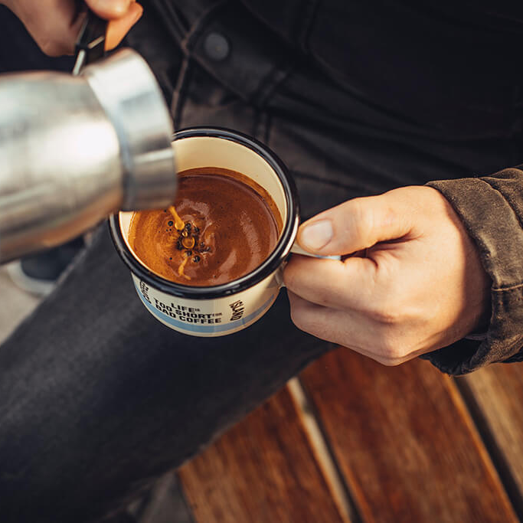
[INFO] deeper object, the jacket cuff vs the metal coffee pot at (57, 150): The jacket cuff.
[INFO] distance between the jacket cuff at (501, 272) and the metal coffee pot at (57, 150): 23.9 centimeters.
